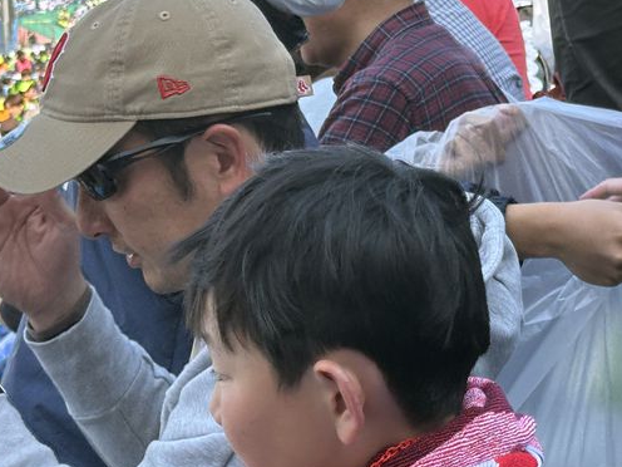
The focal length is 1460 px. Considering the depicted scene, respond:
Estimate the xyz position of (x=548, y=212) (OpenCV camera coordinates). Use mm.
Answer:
(304, -26, 1861)

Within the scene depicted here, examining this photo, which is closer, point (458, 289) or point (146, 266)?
point (458, 289)

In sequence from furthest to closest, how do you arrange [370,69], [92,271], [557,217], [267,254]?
1. [370,69]
2. [92,271]
3. [557,217]
4. [267,254]

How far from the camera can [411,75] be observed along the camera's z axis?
2.67 meters

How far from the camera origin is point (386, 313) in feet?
4.09

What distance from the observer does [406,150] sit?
2198mm

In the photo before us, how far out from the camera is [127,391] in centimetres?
190

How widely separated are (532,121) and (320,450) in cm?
96

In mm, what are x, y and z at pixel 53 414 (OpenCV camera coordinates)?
(-372, 262, 2120)

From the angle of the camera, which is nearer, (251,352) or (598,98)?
(251,352)

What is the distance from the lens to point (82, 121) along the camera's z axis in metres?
1.86

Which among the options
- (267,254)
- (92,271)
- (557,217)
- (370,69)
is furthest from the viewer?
(370,69)

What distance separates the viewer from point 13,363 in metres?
2.20

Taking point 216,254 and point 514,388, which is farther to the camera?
point 514,388

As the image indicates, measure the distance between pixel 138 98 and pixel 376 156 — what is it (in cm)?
55

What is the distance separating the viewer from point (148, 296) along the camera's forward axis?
2191mm

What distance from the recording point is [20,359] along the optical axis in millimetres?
2175

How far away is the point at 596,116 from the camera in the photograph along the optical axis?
2.09m

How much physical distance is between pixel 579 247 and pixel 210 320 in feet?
2.22

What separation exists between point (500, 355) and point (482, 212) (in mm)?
195

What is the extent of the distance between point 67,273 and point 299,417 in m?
0.73

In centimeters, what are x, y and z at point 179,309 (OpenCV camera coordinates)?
(-19, 11, 216)

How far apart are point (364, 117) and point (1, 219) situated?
88 cm
